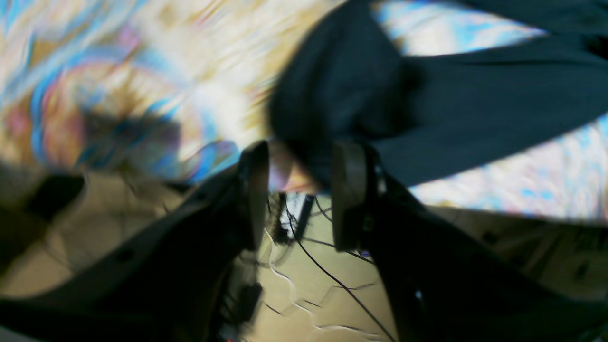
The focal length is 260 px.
the point at (274, 50) camera range: 14.8 cm
the t-shirt near (452, 104) → the point at (271, 80) length: 13.5 cm
the point at (299, 64) distance from viewpoint: 15.4 cm
depth of the t-shirt near (452, 104): 19.1 cm
the point at (271, 80) depth (from camera): 15.2 cm
the point at (123, 135) camera distance: 13.6 cm
